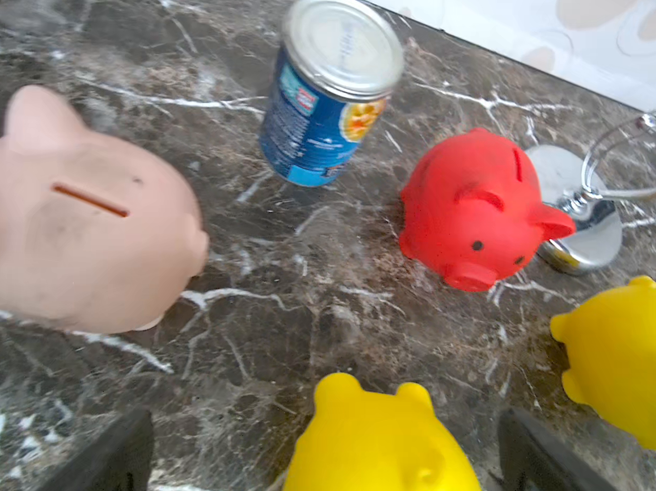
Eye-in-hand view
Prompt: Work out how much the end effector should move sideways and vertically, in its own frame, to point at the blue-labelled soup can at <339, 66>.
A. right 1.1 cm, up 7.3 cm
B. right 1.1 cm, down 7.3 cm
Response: A

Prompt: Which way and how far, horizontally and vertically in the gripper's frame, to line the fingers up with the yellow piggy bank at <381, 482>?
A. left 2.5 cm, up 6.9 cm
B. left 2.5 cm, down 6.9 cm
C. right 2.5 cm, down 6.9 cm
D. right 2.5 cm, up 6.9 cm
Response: C

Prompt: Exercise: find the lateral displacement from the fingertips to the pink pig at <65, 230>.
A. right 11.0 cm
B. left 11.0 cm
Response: B

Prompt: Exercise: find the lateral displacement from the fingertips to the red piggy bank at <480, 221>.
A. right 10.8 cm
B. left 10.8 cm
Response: A

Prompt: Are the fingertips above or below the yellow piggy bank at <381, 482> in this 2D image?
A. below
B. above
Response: B

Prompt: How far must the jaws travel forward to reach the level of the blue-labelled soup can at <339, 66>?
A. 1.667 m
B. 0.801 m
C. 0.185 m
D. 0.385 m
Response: C

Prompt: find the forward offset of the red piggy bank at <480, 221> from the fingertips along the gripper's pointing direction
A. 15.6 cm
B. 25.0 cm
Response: A

